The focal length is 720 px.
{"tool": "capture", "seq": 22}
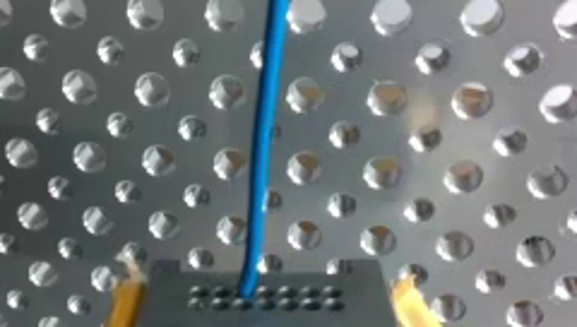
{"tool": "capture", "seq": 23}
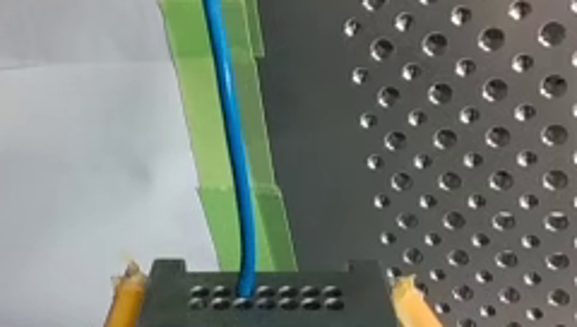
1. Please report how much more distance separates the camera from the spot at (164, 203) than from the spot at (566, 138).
82 mm
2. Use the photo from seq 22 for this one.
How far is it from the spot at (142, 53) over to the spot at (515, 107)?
93 mm
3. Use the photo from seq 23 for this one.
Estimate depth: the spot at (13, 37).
352 mm
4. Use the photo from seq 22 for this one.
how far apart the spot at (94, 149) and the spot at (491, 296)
116 mm
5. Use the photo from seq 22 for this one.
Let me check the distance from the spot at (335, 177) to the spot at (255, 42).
41 mm
